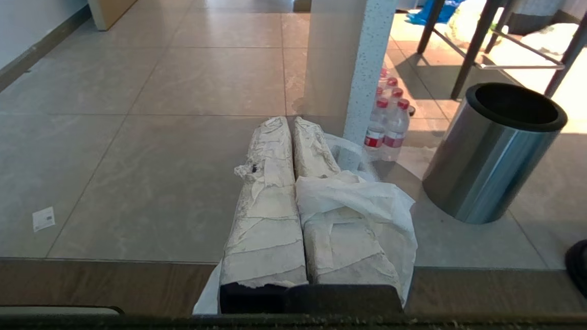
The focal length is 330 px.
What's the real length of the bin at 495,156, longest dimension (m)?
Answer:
Looks like 0.376 metres.
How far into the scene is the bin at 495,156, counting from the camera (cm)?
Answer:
It's roughly 76.6 centimetres from the lens.
